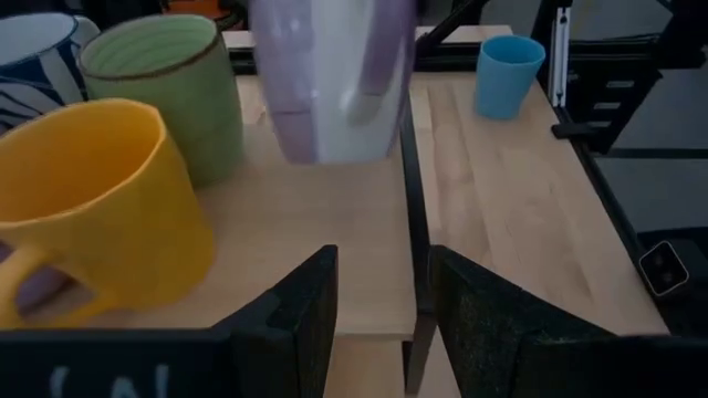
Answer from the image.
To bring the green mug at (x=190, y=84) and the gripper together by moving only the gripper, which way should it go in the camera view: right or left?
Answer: left
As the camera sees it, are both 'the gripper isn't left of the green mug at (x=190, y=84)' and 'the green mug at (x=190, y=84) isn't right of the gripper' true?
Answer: yes
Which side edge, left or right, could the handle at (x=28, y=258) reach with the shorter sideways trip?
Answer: left
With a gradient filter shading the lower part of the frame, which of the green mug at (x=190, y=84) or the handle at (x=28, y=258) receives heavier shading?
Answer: the handle
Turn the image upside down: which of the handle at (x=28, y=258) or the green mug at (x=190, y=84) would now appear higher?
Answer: the handle
